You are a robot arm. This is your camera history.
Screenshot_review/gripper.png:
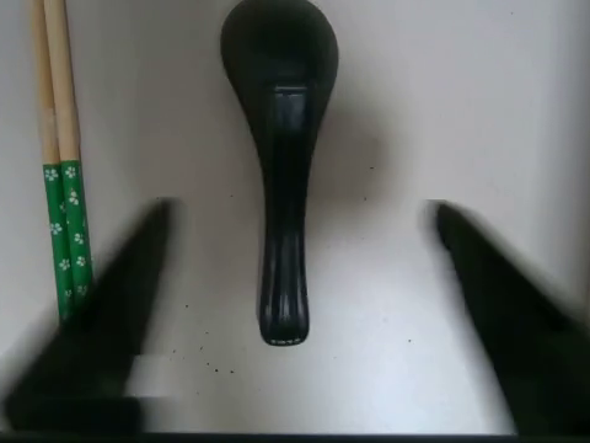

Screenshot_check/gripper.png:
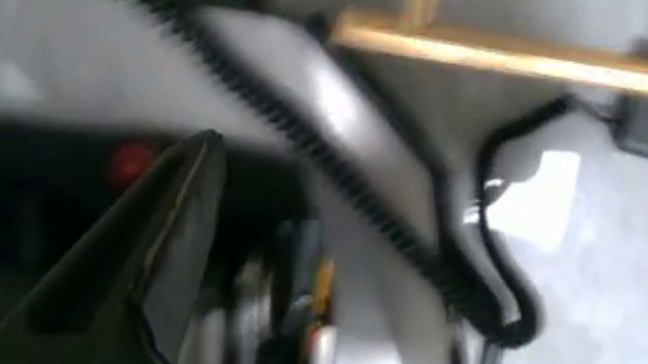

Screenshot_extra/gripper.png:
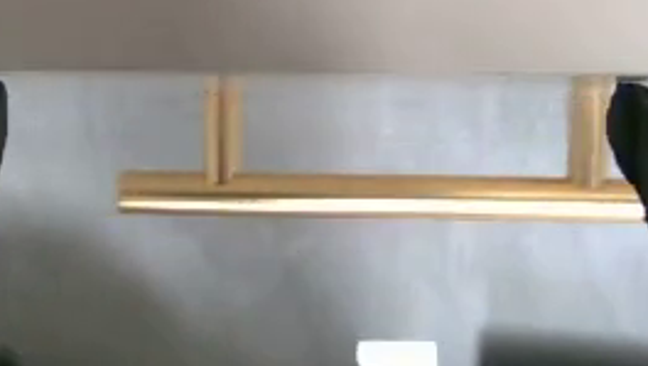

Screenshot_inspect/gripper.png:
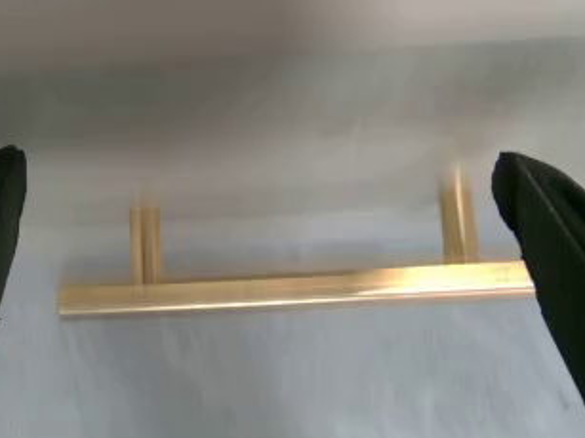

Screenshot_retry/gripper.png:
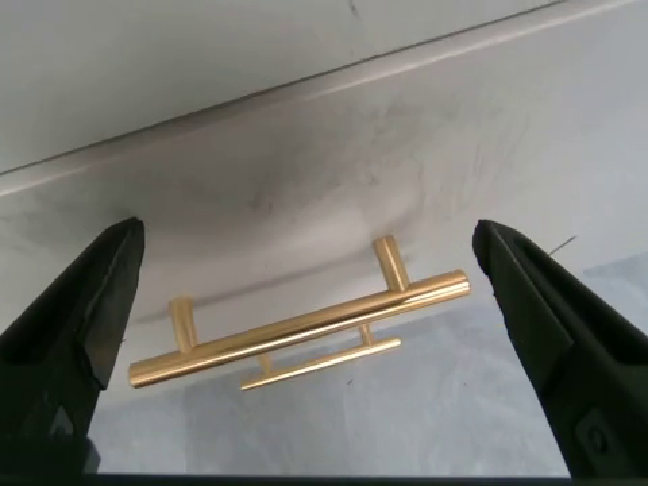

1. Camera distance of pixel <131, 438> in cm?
63 cm.
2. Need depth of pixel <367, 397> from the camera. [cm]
62 cm.
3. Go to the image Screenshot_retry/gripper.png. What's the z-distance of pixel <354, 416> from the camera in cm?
61 cm.
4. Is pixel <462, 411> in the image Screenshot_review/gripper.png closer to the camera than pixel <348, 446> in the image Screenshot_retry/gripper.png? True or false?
True.
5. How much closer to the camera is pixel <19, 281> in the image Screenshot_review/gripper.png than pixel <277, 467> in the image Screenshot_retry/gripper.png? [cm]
39 cm.
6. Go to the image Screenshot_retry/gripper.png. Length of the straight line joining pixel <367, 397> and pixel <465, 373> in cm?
14 cm.
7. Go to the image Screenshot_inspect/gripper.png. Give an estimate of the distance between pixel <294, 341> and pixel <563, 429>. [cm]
28 cm.
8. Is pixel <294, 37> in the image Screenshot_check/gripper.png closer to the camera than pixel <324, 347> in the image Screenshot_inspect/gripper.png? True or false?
True.
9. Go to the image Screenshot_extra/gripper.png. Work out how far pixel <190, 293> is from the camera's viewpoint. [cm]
66 cm.
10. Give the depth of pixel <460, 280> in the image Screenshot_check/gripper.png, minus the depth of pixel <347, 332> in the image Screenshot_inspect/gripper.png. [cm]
-18 cm.
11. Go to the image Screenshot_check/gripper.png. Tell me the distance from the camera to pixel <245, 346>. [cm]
55 cm.
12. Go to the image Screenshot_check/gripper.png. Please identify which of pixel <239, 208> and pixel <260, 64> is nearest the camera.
Pixel <260, 64>.
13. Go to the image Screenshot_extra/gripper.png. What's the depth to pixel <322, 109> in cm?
66 cm.
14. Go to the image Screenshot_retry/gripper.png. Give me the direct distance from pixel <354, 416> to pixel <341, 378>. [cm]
5 cm.
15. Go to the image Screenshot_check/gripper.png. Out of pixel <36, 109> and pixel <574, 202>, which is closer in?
Pixel <36, 109>.
